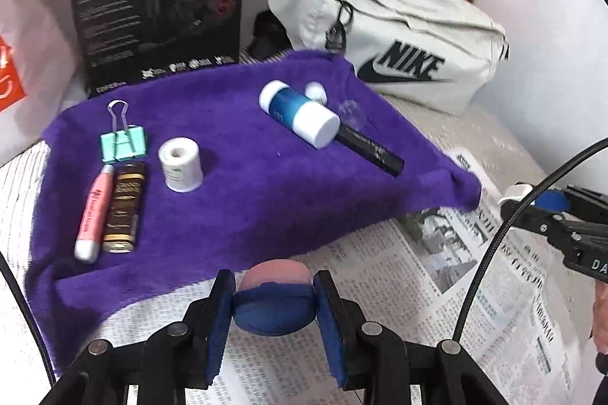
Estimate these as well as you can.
Can you estimate how long the white tape roll near (178, 154) is? Around 42 mm.
